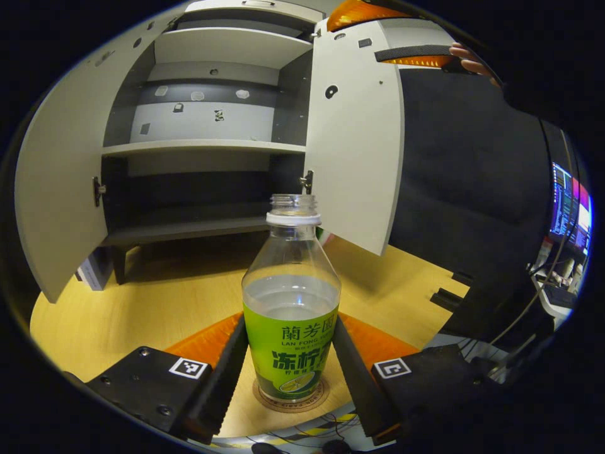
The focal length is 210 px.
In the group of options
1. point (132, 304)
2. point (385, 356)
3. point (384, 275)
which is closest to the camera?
point (385, 356)

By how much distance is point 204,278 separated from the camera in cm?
38.9

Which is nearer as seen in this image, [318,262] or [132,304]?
[318,262]

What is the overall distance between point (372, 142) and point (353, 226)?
166mm

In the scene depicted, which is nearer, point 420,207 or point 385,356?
point 385,356

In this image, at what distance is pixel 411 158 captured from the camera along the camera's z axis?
0.875 m

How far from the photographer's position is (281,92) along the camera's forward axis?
0.560 m

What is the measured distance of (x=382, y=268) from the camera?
20.48 inches

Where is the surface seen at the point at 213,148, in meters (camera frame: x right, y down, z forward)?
(-0.180, -0.184, 0.355)

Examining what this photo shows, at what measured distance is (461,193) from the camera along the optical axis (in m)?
1.002

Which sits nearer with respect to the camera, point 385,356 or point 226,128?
point 385,356

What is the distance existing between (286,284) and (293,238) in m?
0.028

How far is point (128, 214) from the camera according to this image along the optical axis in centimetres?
38.8

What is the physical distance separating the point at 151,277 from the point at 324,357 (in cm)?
42.3

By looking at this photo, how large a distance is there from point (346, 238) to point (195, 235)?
0.297 meters

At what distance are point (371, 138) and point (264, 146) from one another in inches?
8.45

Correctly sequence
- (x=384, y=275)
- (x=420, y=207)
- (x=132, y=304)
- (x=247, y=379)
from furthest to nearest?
(x=420, y=207) > (x=384, y=275) > (x=132, y=304) > (x=247, y=379)

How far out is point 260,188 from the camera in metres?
0.694

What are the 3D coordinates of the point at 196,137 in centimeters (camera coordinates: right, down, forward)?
(-32.9, -32.5, 51.3)

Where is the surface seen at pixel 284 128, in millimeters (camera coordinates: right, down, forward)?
(-52, -354, 566)

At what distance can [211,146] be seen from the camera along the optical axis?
328mm

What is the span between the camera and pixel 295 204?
0.357ft

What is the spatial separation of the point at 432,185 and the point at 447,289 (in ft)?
2.517
